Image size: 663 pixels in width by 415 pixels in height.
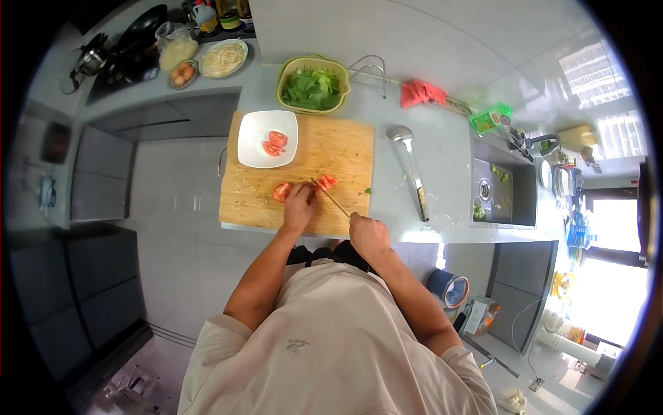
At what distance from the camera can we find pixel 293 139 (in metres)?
0.570

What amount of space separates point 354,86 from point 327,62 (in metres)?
0.124

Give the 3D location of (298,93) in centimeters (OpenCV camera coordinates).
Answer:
(-8.7, -32.0, 52.2)

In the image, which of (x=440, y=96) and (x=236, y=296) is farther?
(x=440, y=96)

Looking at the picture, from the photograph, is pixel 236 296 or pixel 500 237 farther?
pixel 500 237

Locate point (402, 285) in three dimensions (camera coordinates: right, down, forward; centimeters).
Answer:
(15.1, 15.8, 40.3)

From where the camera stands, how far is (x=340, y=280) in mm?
390

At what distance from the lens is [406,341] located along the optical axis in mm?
268

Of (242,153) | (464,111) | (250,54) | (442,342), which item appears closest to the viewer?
(442,342)

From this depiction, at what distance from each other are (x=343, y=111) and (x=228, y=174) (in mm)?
404

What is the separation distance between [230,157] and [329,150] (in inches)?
11.92

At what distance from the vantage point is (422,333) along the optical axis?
36.4 centimetres

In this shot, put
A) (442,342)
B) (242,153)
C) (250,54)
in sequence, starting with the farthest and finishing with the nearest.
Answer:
(250,54) → (242,153) → (442,342)

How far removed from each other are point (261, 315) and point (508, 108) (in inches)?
39.79

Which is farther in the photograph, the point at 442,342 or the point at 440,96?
the point at 440,96

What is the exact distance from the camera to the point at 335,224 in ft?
2.043

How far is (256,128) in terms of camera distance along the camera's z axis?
54.3 cm

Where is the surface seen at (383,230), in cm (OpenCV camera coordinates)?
(12.2, 4.7, 47.6)

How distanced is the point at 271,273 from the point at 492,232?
878 millimetres

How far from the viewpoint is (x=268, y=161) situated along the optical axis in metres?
0.561

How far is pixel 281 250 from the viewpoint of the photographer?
47.0cm

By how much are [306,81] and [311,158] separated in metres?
0.231

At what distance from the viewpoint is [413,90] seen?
634 millimetres
